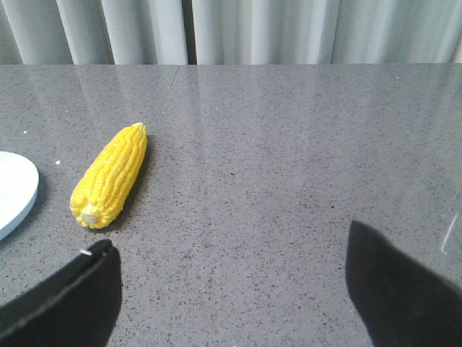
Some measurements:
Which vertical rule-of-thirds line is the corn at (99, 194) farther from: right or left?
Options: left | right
right
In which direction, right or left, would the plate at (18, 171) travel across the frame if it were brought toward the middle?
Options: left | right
right
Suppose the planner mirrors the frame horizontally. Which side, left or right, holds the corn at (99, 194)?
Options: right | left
right
